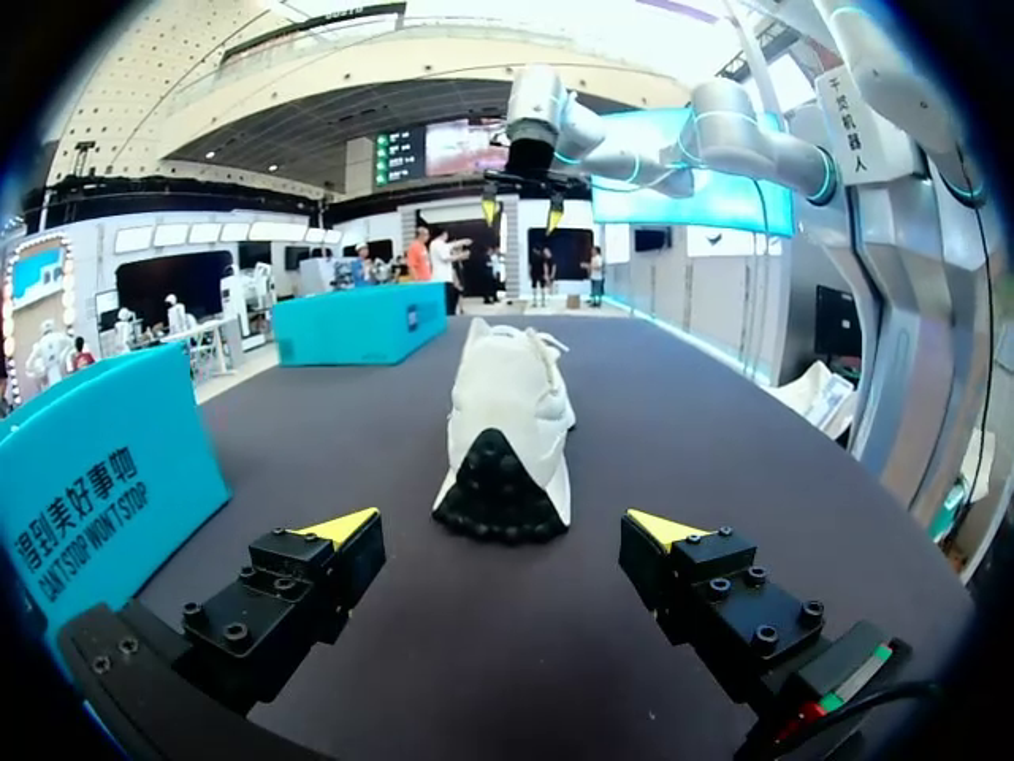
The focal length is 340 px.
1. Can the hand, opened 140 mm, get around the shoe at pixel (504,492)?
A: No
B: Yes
B
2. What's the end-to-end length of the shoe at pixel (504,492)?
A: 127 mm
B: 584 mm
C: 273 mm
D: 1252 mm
A
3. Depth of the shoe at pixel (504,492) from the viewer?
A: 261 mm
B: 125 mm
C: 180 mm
C
